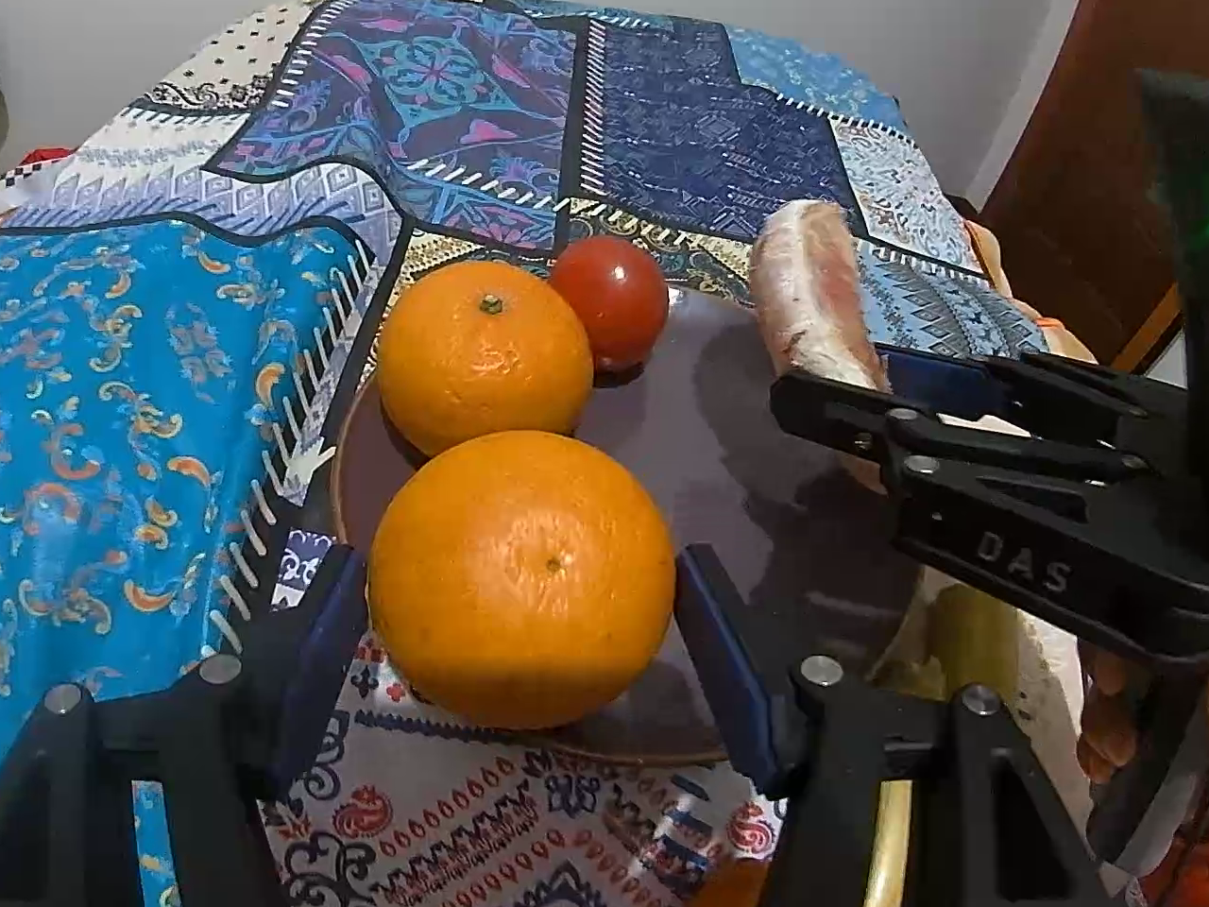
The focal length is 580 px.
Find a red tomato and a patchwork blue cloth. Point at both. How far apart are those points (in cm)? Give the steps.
Red tomato: pixel (608, 280), depth: about 20.0 cm
Patchwork blue cloth: pixel (813, 79), depth: about 41.7 cm
Difference in the image plane: about 34.0 cm
Depth difference = 41.7 - 20.0 = 21.7 cm
Straight-line distance = sqrt(difference in the image plane^2 + depth difference^2) = sqrt(34.0^2 + 21.7^2) = 40.3 cm
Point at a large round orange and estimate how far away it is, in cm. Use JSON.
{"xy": [519, 561], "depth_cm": 9.7}
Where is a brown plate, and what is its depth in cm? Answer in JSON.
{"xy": [792, 527], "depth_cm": 17.7}
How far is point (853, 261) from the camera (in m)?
0.17
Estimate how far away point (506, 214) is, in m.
0.29
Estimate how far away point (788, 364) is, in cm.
15.6
